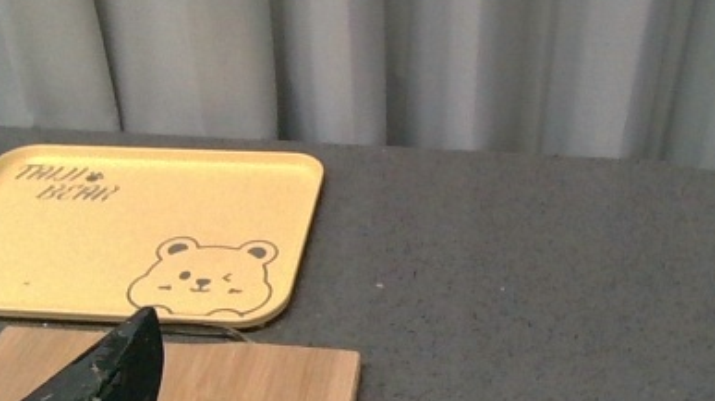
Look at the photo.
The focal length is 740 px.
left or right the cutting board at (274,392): Left.
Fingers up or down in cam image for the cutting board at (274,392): Down.
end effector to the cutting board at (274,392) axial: 9.3 inches.
